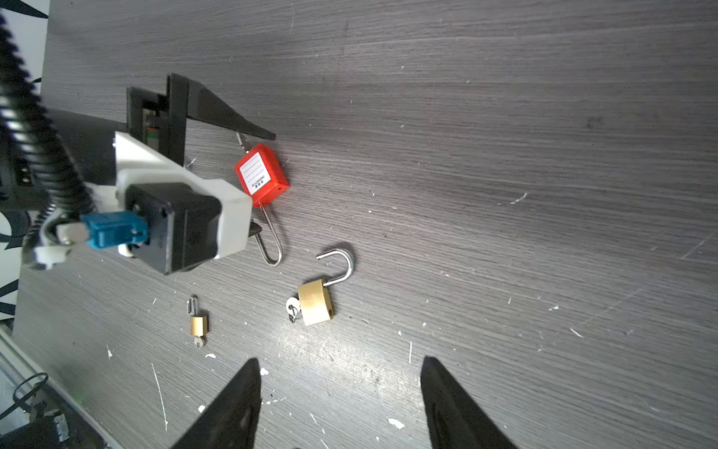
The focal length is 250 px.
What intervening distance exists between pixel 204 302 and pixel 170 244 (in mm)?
211

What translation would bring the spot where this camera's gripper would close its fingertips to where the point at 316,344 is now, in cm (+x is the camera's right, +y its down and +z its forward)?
(-2.5, 5.3, 14.4)

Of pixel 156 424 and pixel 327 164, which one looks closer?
pixel 327 164

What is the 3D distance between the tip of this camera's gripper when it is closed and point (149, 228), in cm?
10.8

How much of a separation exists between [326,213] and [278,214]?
0.054 m

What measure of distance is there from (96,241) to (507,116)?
0.253 meters

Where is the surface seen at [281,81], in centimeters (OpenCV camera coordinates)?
(-6.4, -14.1, 26.0)

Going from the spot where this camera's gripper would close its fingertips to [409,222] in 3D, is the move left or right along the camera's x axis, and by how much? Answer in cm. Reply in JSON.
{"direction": "right", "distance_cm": 5.6}

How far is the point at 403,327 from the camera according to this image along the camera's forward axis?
0.207 m

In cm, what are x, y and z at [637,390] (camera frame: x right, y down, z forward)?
(18.0, 9.3, 15.4)

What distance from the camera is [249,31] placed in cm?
27.8

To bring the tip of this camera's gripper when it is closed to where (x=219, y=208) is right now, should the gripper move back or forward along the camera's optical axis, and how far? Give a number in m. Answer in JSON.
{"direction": "forward", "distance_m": 0.022}

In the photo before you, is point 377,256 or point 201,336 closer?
point 377,256

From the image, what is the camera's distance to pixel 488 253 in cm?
18.5

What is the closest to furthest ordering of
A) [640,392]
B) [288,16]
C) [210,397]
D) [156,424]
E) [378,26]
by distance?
[640,392], [378,26], [288,16], [210,397], [156,424]

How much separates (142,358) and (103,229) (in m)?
0.323

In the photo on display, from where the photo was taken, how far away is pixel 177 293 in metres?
0.313

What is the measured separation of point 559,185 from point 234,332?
317 mm

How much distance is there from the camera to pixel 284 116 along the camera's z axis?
257mm

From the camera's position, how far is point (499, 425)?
0.180 meters

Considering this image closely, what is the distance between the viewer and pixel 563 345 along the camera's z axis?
0.550ft

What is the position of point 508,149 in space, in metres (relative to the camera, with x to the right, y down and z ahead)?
(0.120, -0.053, 0.182)

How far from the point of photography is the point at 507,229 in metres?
0.181

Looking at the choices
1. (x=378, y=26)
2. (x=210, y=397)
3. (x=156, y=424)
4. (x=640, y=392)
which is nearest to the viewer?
(x=640, y=392)

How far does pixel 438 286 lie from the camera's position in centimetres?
19.8

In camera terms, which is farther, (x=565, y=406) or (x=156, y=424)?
(x=156, y=424)

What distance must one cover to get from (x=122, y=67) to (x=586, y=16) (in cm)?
53.3
